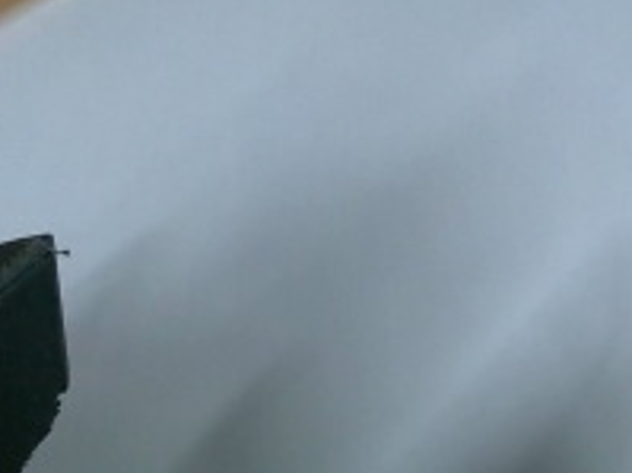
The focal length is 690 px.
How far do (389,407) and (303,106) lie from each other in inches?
2.80

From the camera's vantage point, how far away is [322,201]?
14.9 centimetres

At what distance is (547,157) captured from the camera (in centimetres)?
15.3

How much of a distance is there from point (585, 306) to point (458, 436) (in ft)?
0.123

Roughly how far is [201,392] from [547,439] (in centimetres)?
6.5

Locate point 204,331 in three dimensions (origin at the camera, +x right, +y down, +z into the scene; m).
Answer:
(-0.022, 0.019, 0.137)

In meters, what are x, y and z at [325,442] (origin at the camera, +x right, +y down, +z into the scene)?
(0.002, 0.038, 0.128)

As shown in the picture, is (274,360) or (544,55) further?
(544,55)

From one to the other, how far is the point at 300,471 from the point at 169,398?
0.028 metres

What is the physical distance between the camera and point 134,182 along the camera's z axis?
15.2 centimetres

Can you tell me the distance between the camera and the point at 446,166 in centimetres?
15.3

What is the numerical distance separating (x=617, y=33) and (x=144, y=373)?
0.137 metres

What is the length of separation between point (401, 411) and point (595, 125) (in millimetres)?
80

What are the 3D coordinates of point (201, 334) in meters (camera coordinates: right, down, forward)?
(-0.023, 0.019, 0.137)

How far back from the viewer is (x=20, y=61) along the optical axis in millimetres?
167

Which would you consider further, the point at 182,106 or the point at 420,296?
the point at 182,106

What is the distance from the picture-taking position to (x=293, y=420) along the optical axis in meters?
0.130

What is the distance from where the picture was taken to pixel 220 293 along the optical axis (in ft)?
0.462

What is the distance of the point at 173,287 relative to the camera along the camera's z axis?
0.464ft

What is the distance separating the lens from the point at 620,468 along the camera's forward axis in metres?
0.125

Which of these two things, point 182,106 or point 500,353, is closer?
point 500,353
